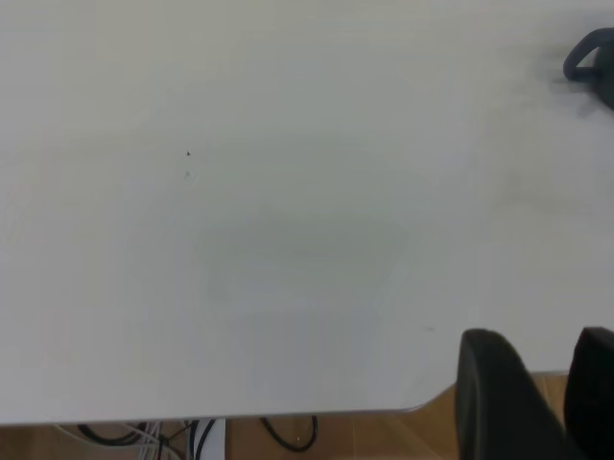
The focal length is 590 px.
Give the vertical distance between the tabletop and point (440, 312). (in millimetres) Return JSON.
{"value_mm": 0}

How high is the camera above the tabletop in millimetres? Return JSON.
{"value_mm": 462}

